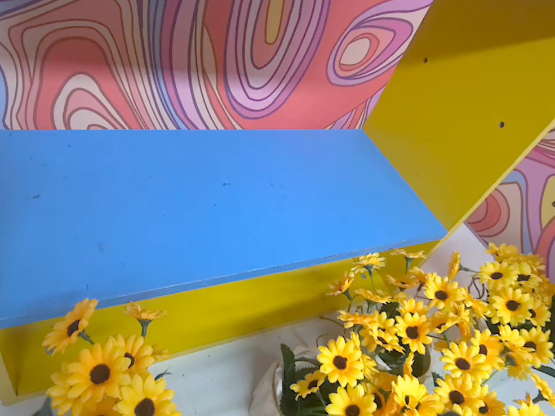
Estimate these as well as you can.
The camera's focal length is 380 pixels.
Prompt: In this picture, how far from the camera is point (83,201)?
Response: 331 mm.

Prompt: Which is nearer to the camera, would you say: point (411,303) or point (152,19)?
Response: Point (411,303).

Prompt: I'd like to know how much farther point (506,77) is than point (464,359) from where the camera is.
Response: 89 mm.

